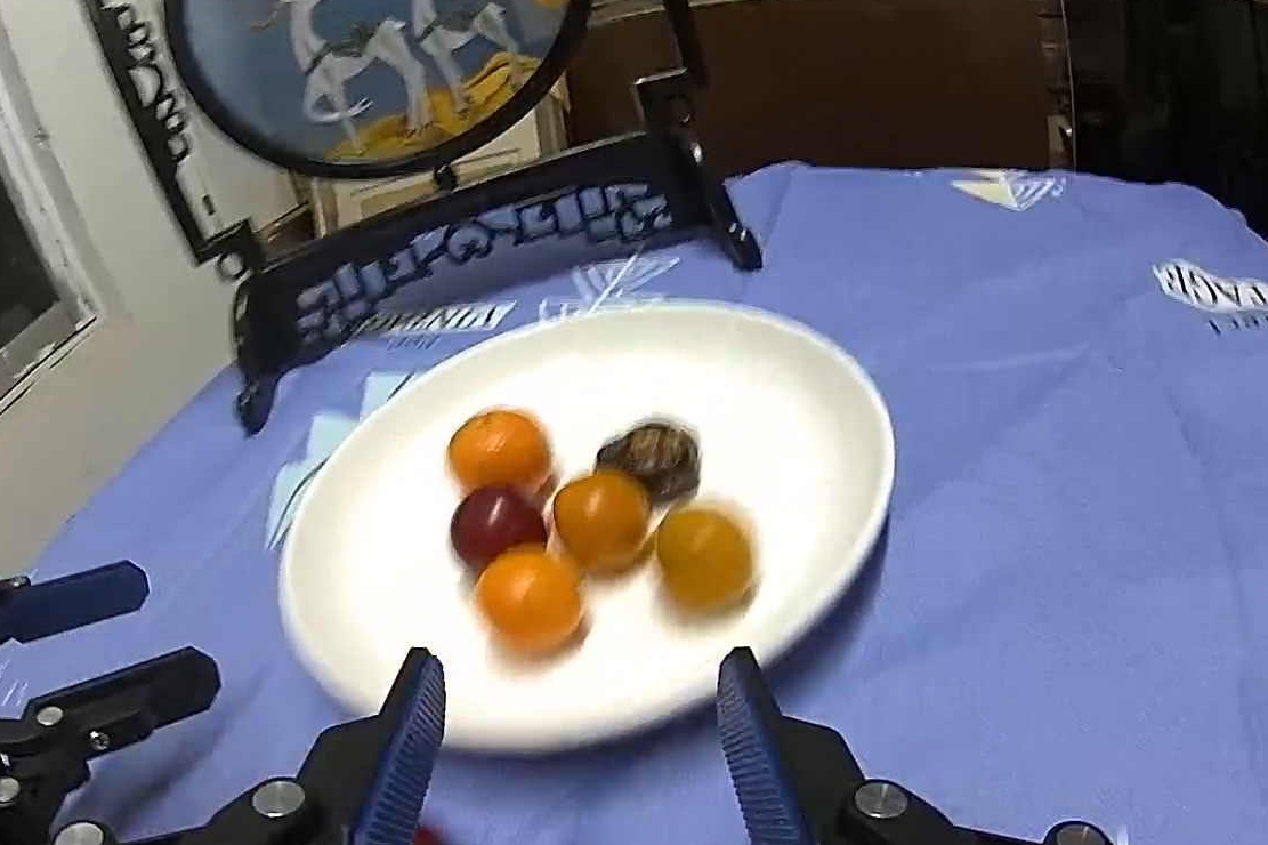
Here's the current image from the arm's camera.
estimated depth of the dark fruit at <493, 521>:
26 cm
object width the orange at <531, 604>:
3 cm
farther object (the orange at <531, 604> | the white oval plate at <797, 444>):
The white oval plate
